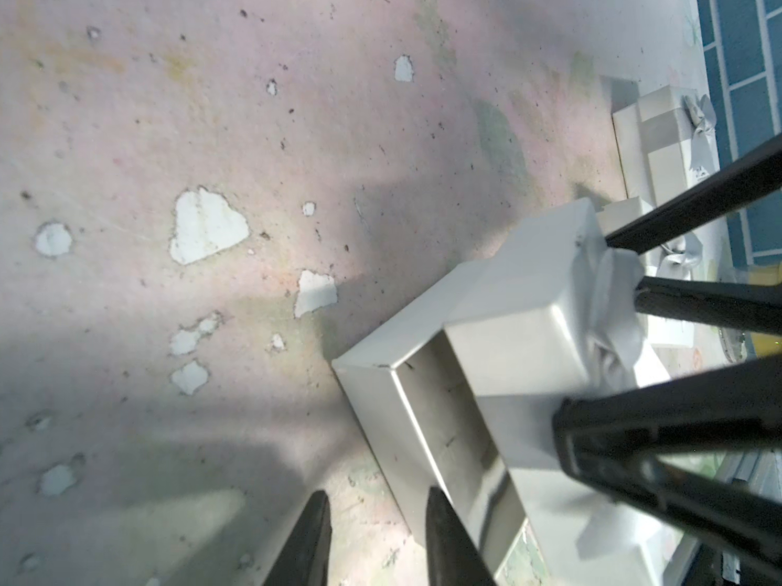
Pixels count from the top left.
Before approaching the white jewelry box at column 376, row 392, the arm must first move 0cm to the left and 2cm up.
